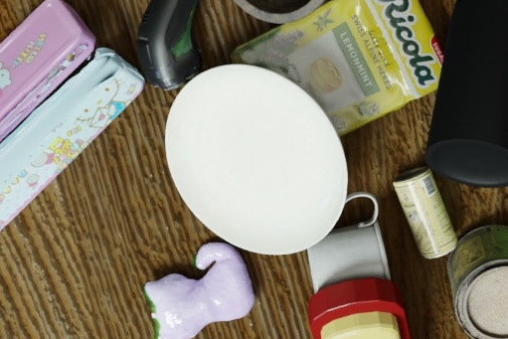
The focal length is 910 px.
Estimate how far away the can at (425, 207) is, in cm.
86.7
